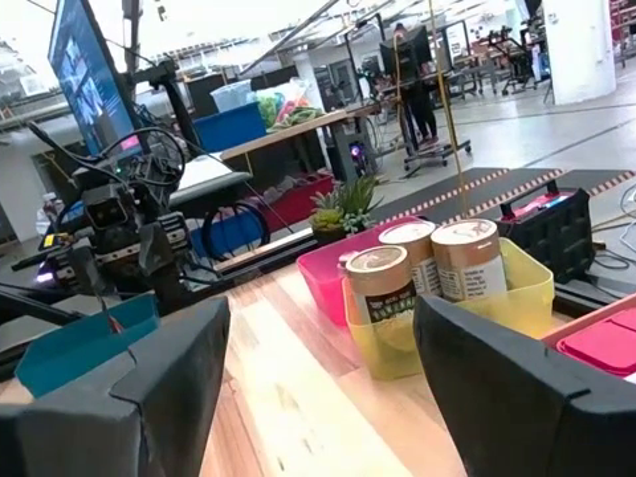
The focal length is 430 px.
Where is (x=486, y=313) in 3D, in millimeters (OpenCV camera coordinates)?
(147, 66, 390)

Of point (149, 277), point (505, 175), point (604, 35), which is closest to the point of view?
point (149, 277)

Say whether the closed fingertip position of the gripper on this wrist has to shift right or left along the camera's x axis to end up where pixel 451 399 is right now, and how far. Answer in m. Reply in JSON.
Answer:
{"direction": "right", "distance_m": 0.026}

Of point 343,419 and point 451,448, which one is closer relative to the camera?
point 451,448

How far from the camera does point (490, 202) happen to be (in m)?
3.40

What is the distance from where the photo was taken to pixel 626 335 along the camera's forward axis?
0.870ft

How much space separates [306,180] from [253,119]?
0.76 m

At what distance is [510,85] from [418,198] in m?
3.30

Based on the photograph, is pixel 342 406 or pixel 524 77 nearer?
pixel 342 406

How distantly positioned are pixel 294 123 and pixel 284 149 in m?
0.36

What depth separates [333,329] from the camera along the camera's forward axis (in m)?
0.54

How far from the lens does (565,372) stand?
6.8cm

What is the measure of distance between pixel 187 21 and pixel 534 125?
163.04 inches

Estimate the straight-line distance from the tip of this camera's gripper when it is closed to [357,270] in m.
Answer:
0.29

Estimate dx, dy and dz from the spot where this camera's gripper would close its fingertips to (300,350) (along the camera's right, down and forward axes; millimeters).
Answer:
(-24, 115, 406)

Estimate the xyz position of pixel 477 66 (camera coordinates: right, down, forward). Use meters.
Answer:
(2.163, -2.345, 6.043)

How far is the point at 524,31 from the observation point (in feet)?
18.62

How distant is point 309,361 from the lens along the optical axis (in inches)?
19.21

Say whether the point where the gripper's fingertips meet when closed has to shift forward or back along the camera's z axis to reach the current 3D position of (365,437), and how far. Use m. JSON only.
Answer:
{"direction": "forward", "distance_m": 0.249}

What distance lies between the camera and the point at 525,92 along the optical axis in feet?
20.99

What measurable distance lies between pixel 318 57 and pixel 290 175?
2455mm

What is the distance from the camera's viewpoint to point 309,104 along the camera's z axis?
3.00 meters

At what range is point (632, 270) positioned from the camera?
2.06m

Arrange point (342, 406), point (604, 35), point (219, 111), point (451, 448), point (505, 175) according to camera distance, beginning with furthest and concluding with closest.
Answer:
1. point (604, 35)
2. point (505, 175)
3. point (219, 111)
4. point (342, 406)
5. point (451, 448)

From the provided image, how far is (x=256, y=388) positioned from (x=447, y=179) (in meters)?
4.25

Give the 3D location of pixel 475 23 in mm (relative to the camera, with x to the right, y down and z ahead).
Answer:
(2010, -2780, 5700)

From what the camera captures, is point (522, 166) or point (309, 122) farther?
point (522, 166)
